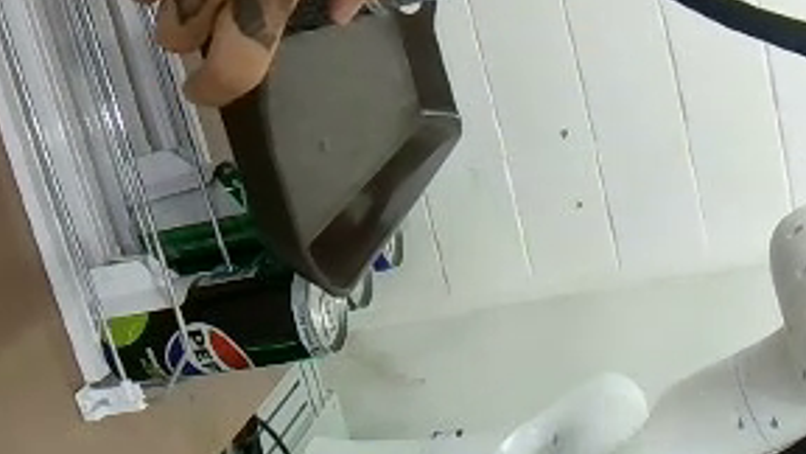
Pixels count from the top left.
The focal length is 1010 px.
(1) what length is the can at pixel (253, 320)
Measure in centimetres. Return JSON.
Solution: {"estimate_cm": 14}
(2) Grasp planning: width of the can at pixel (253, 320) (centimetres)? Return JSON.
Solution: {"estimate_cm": 5}
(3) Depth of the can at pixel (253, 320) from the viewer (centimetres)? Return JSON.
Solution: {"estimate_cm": 53}
